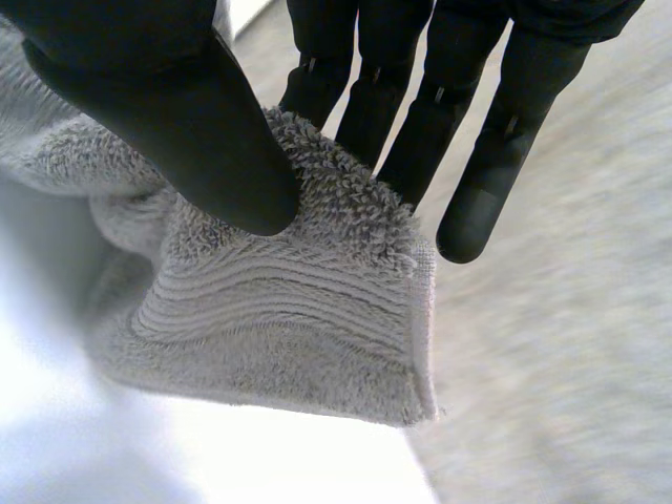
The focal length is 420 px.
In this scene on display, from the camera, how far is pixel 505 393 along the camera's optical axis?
52.9 centimetres

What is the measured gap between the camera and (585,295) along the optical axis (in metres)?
0.49

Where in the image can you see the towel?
(272,316)

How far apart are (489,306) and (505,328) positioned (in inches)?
1.33

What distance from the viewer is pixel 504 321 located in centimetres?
53.3

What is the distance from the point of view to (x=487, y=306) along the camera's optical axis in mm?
546

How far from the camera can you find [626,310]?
1.538 ft

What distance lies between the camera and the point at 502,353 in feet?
1.74

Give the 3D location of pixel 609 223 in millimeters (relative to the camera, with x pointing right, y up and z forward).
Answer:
(329, 30, 486)

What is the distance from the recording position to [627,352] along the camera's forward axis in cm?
46.7

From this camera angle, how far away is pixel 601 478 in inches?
19.44

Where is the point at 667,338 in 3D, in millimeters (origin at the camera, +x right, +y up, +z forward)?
(368, -99, 450)
